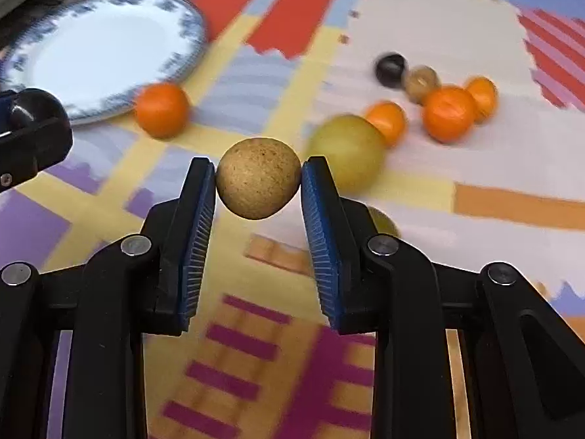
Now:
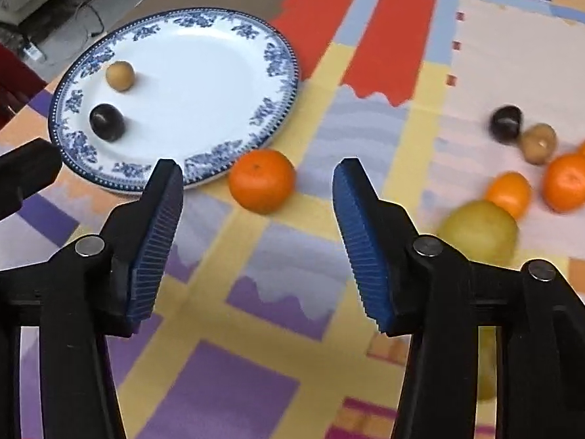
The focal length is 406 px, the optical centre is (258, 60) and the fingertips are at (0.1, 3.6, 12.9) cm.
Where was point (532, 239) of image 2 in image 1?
[410, 163]
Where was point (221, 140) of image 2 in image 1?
[134, 84]
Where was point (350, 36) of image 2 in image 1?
[258, 9]
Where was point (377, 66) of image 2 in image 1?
[278, 30]
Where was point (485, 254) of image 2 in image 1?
[346, 161]
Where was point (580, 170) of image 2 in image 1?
[457, 101]
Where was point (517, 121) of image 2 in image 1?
[400, 66]
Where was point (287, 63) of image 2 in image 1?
[198, 28]
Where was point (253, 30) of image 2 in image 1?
[172, 5]
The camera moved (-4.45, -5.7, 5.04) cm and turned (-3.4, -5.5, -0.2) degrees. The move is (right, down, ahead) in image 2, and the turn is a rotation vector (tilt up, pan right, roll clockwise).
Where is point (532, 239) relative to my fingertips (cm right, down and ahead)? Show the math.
Match in image 1: (410, 163)
Lens distortion: too large to triangulate
Depth by eye ~ 19.3 cm
Right of the camera ~ 17.2 cm
Down from the camera ~ 11.2 cm
From the fingertips = (right, down, depth) - fingertips = (17.2, 11.2, 19.3) - (0.1, 3.6, 12.9) = (17.1, 7.6, 6.4) cm
Would closing now pinch that exact spot? no
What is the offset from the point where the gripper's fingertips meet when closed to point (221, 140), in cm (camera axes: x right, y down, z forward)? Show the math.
Match in image 1: (134, 84)
Lens distortion: small
Corrected for the turn = (134, 84) rotated by (3.4, 5.5, 0.2) degrees = (176, 59)
Parallax in y = 59 - 140 = -81 px
Pixels from centre = 59 - 60 = -1 px
Depth = (focal length * move down - pixels from centre * move ahead) / parallax = (406 * (-5.7) - (-1) * 5.04) / (-81) = (-2314.2 - (-5.04)) / (-81) = -2309.16 / (-81) = 28.5 cm
Right of the camera = (x - centre x) * depth / focal length = (221 - 258) * 28.5 / 406 = -2.6 cm
Down from the camera = (y - centre y) * depth / focal length = (140 - 60) * 28.5 / 406 = 5.6 cm
From the fingertips = (right, down, depth) - fingertips = (-2.6, 5.6, 28.5) - (0.1, 3.6, 12.9) = (-2.7, 2.0, 15.6) cm
Would closing now pinch that exact spot? no
